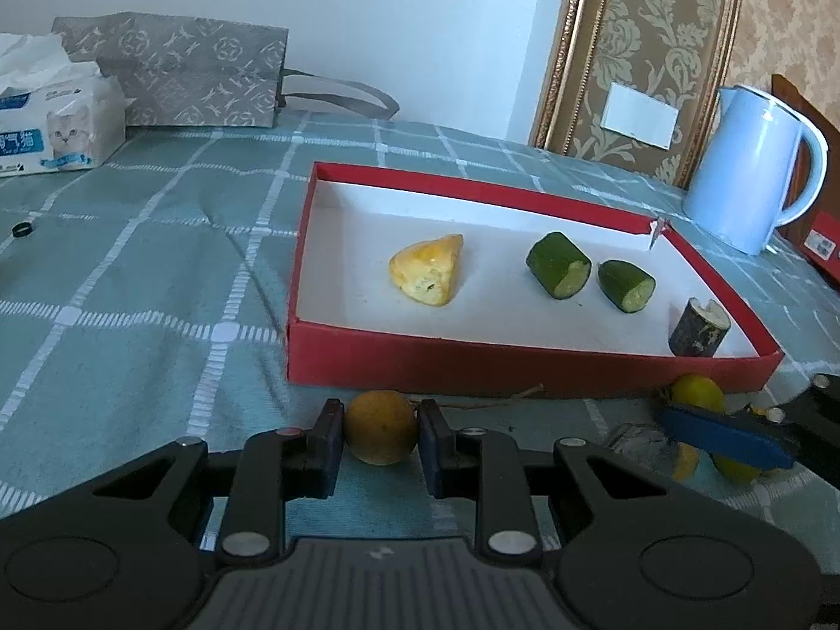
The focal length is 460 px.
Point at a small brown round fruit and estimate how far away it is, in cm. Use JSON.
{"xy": [379, 419], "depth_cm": 13.1}
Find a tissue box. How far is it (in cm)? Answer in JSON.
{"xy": [69, 126], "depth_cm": 30.2}
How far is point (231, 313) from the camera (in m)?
0.214
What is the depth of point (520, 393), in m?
0.194
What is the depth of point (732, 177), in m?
0.474
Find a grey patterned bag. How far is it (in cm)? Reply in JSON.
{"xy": [187, 71], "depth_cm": 41.5}
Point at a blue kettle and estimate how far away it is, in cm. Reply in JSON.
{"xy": [740, 184], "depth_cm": 46.8}
